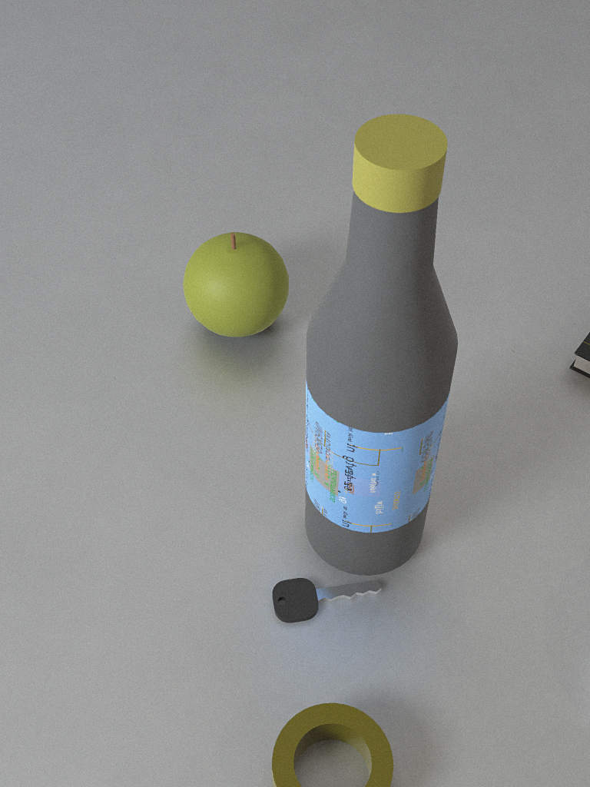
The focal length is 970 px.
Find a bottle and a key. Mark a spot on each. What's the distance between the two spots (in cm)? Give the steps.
Bottle: at (380, 358), depth ~ 35.7 cm
Key: at (309, 597), depth ~ 46.0 cm
Difference in the image plane ~ 11.3 cm
Depth difference = 46.0 - 35.7 = 10.3 cm
Total distance = sqrt(difference in the image plane**2 + depth difference**2) = sqrt(11.3**2 + 10.3**2) = 15.3 cm
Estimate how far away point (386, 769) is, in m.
0.394
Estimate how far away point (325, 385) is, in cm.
37.6
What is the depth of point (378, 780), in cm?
39.1
